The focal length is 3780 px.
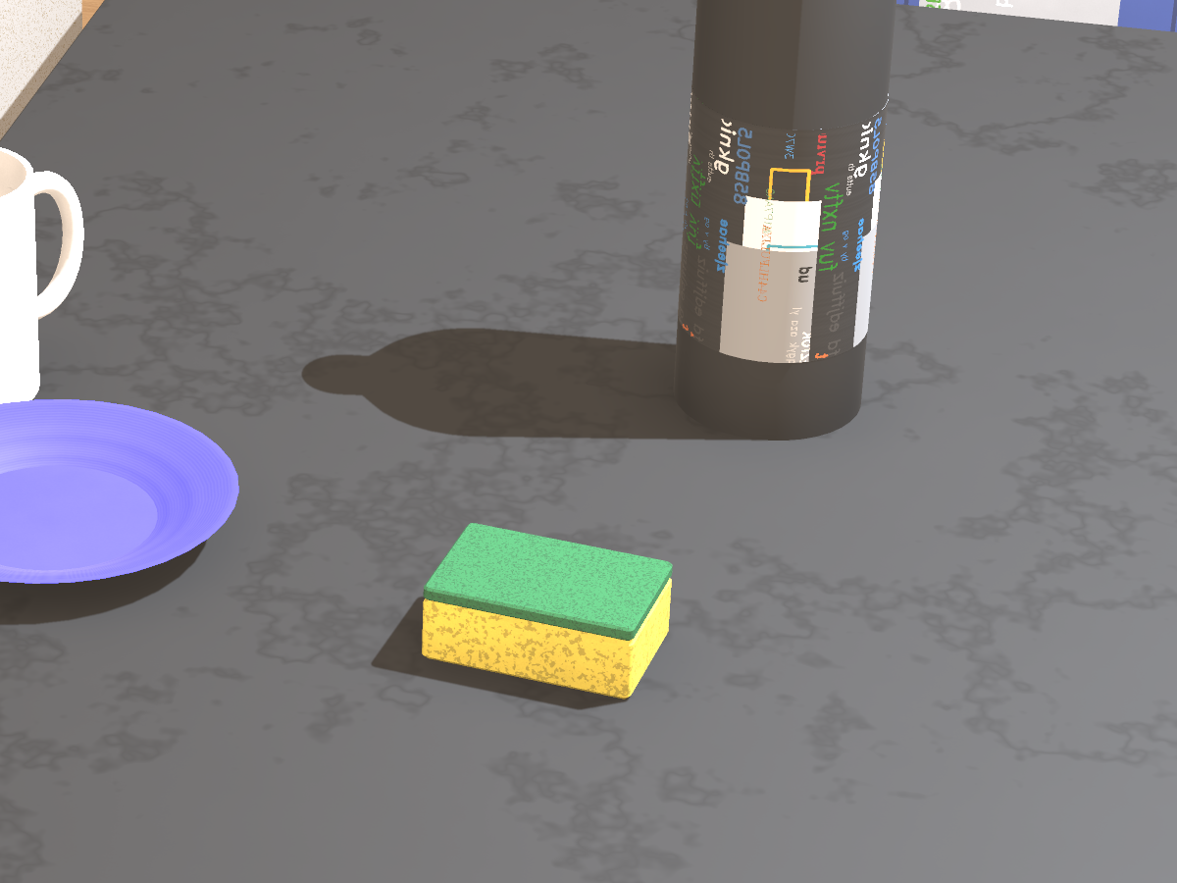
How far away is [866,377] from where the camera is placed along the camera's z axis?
1.788m

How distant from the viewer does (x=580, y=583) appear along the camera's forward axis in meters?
1.543

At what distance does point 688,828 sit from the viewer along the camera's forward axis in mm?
1453

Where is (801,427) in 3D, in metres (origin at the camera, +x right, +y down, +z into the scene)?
(0.097, -0.007, 1.729)

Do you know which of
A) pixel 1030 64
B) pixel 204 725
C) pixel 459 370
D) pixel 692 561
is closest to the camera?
pixel 204 725

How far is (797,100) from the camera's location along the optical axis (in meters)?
1.648

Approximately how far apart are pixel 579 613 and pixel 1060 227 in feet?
1.706

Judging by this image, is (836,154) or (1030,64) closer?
(836,154)

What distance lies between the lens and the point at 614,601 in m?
1.532

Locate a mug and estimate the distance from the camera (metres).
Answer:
(22, 270), 1.696 metres

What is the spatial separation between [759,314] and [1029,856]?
0.344 m

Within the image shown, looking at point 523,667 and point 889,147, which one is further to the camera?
point 889,147

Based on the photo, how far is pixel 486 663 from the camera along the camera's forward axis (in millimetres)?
1542

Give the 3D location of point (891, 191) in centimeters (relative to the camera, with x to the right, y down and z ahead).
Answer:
(15.8, -13.0, 197.3)

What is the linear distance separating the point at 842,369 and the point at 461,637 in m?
0.274

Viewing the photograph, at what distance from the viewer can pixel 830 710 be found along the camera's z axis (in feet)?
5.023

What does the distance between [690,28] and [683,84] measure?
8.1 centimetres

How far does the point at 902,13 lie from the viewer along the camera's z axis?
7.185 ft
